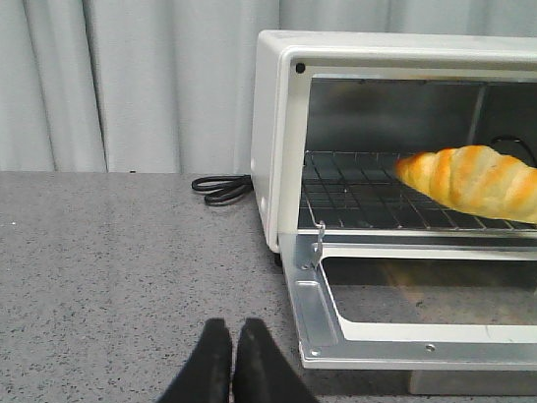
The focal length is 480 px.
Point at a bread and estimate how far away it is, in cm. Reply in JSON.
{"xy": [476, 181], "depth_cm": 39.7}
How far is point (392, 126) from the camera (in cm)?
58.9
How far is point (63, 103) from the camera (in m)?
0.661
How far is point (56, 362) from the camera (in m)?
0.346
